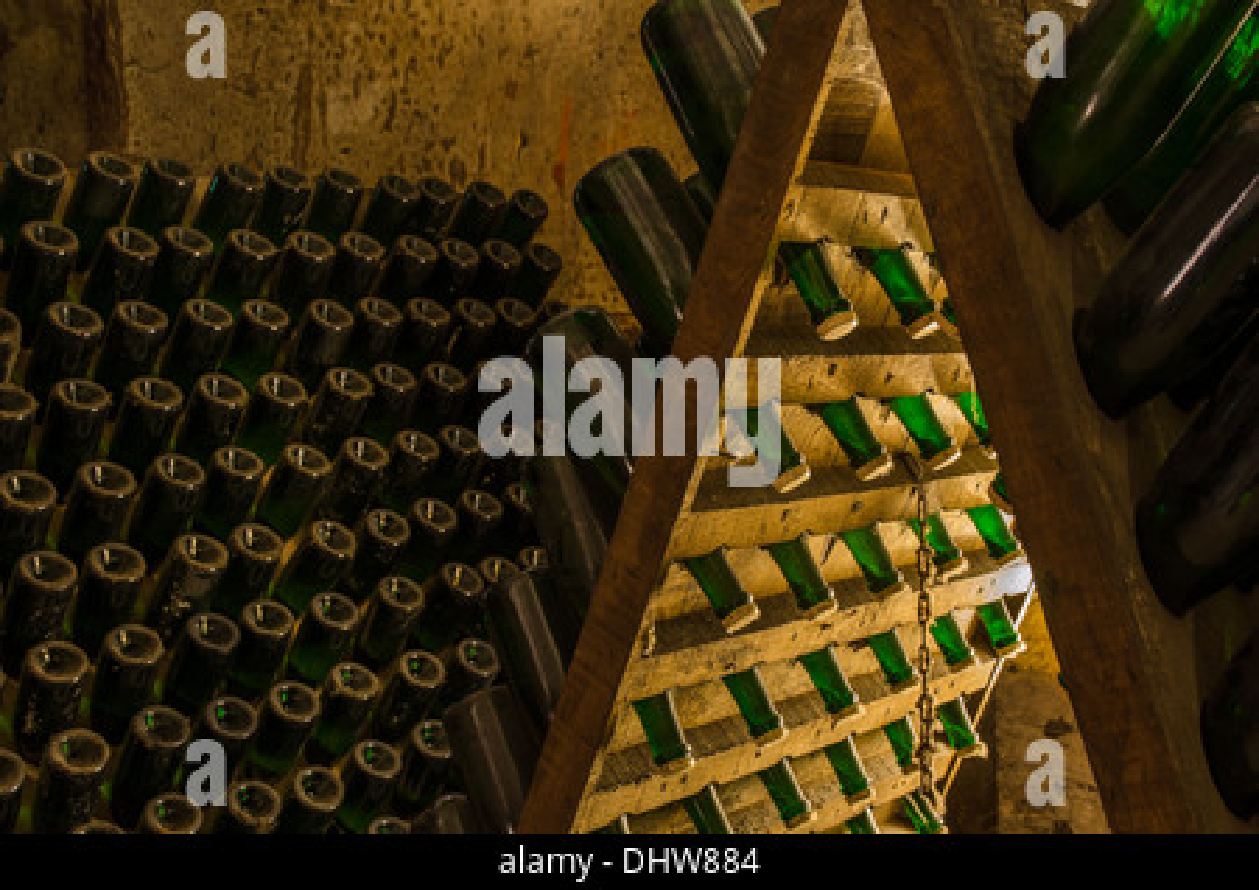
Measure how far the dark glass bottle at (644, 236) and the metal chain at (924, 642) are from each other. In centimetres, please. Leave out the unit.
52.3
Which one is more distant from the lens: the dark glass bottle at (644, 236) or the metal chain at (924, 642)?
metal chain
